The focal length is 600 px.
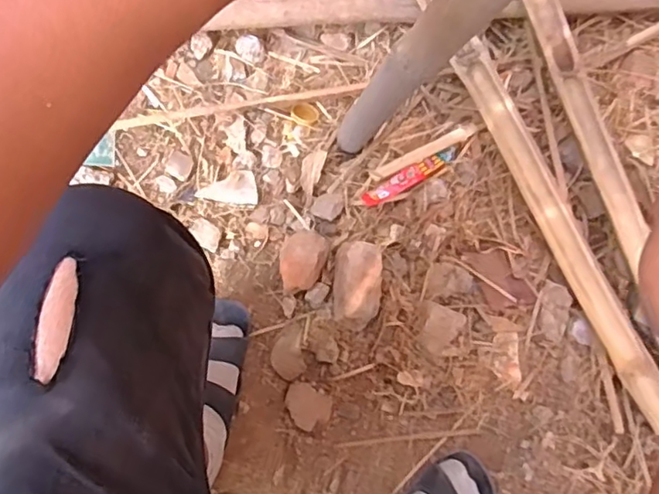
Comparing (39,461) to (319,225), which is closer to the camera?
(39,461)

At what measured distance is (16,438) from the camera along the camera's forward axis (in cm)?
36.0

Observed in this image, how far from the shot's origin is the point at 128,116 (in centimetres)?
85.6

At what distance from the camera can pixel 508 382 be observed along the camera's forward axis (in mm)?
817

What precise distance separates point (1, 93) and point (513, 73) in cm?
85.1

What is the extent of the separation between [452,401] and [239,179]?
1.342 ft

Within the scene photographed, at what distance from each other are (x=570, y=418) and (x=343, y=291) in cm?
33.3

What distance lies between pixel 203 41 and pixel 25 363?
63.1 cm

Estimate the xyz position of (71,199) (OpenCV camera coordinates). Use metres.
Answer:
(-0.172, -0.032, 0.385)

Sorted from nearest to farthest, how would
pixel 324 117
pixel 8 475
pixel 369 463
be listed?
pixel 8 475, pixel 369 463, pixel 324 117

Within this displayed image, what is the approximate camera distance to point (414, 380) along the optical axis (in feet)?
2.599

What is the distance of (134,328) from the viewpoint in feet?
1.284

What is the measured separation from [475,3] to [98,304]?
0.310 m

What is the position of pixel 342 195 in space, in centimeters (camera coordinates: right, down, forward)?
(1.6, -7.2, 84.8)

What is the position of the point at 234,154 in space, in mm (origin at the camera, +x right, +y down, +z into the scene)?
(-138, -135, 861)

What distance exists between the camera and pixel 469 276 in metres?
0.829

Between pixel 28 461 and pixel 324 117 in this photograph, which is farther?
pixel 324 117

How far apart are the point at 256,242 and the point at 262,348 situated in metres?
0.145

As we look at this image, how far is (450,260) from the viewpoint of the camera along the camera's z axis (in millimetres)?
835

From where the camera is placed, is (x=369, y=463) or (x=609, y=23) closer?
(x=369, y=463)

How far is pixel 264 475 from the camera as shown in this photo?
30.56 inches

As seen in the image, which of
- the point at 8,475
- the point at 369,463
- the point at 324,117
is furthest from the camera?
the point at 324,117

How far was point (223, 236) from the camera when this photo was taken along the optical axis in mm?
828
